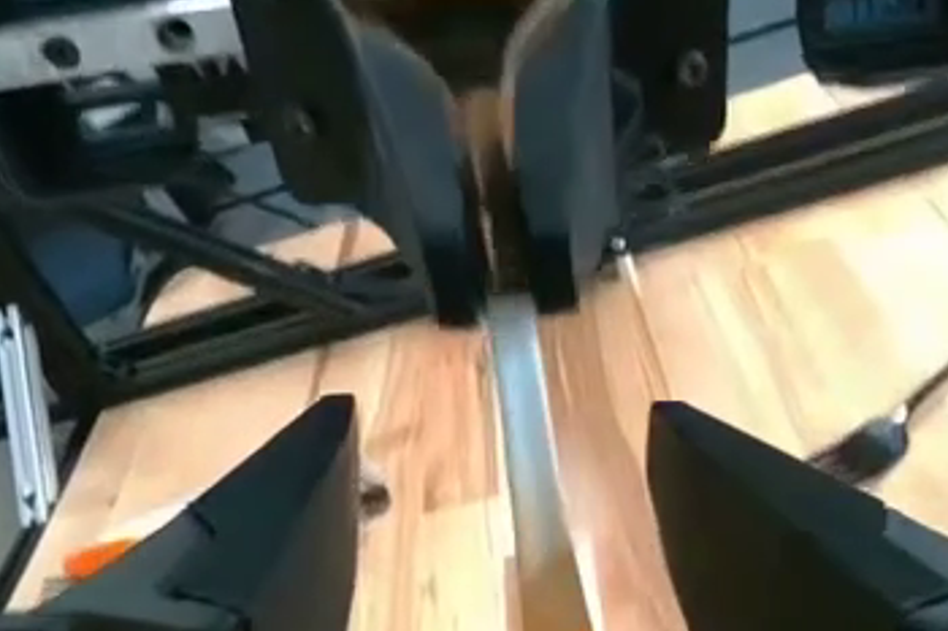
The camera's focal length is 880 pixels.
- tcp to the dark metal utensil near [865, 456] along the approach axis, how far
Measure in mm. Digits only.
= 252
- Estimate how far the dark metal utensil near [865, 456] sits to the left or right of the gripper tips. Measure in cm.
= right by 18.2
